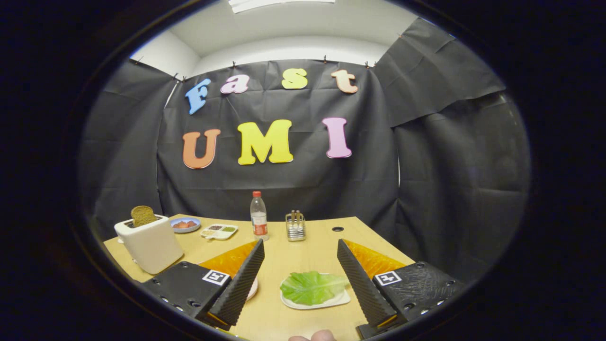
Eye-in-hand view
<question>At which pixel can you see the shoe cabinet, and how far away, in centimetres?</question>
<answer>I don't see the shoe cabinet anywhere in the frame.</answer>
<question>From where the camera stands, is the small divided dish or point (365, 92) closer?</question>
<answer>The small divided dish and point (365, 92) differ in depth, and the closer of them is the small divided dish.</answer>
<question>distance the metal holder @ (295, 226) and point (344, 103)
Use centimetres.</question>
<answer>The direct distance between the metal holder @ (295, 226) and point (344, 103) works out to 94.4 cm.</answer>
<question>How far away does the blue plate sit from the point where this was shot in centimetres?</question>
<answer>From where the picture was taken, the blue plate is about 55.0 cm away.</answer>
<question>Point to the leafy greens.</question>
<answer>(312, 286)</answer>
